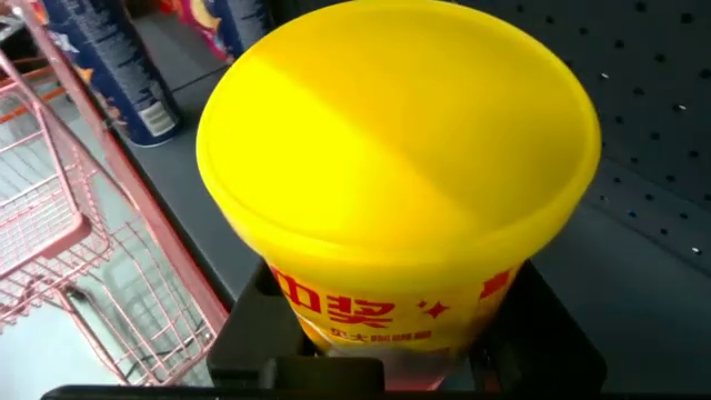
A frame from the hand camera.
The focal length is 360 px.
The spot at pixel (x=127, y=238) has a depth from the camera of 139 cm.
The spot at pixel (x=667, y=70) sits 23 cm from the camera.
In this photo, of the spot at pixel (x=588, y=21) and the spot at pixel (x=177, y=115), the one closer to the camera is the spot at pixel (x=588, y=21).
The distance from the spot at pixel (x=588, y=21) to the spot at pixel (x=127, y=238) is 156 cm.
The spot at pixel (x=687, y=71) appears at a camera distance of 22 cm.
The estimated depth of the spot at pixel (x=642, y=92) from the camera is 25 cm.
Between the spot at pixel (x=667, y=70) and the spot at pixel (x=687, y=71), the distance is 1 cm.
